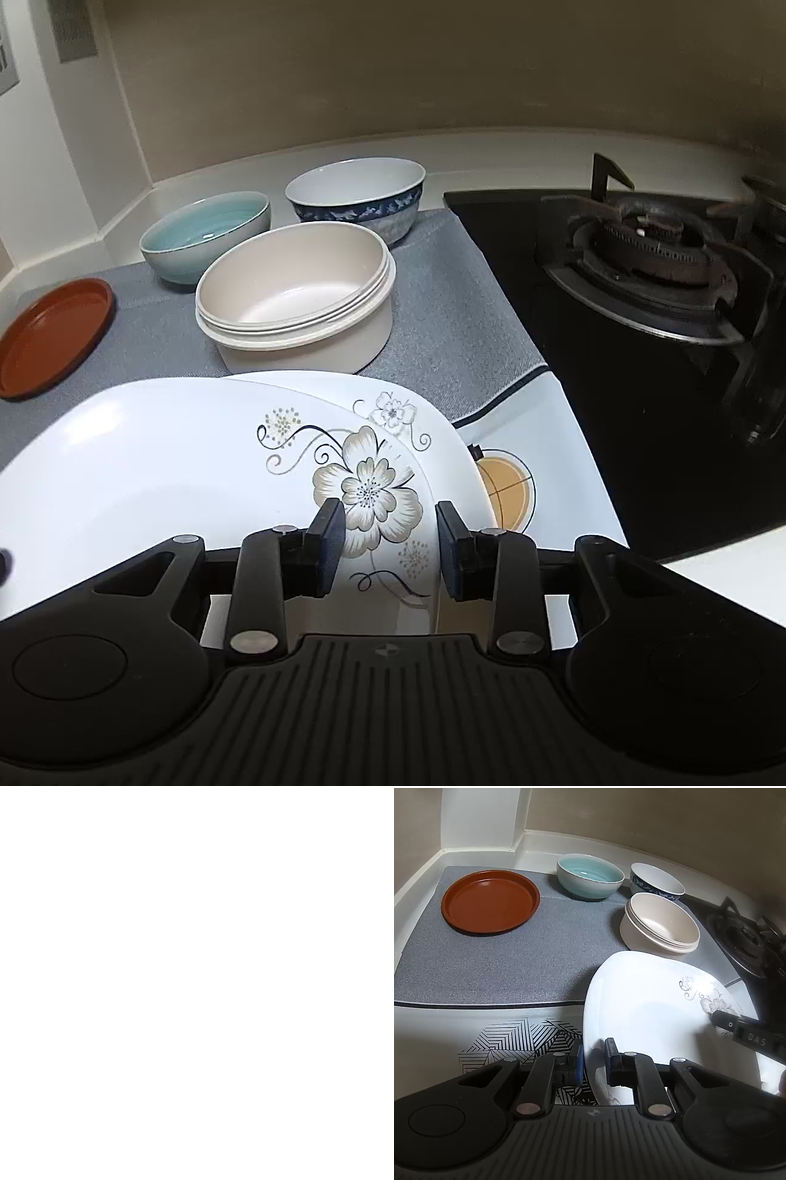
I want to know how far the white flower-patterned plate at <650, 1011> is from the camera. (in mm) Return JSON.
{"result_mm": 221}
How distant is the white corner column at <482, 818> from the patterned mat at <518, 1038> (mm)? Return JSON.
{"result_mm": 379}
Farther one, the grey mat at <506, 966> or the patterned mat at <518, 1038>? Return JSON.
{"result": "grey mat"}
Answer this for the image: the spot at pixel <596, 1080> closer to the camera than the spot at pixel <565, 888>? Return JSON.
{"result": true}
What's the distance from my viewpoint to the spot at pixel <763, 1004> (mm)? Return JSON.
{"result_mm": 337}
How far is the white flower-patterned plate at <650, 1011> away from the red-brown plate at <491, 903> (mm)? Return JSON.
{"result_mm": 268}
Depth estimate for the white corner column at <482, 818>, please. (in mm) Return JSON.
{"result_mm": 283}
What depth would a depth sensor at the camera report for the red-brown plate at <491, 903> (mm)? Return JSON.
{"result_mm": 296}
